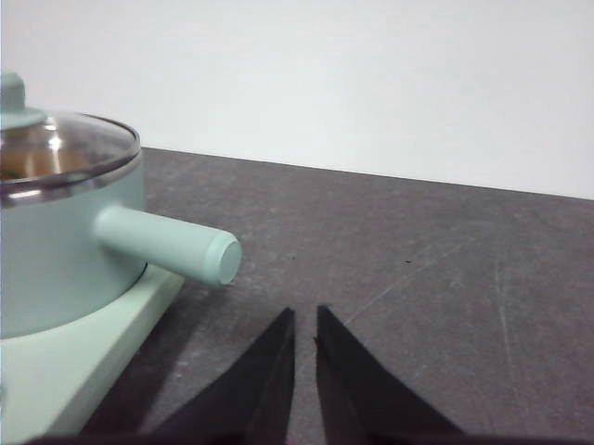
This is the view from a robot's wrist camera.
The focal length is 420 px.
distance from camera to the pot handle seen at column 199, row 252:
0.222 metres.
real length of the pot handle seen at column 199, row 252:
0.086 metres.
the pot handle seen at column 199, row 252 physical width:
0.027 metres.
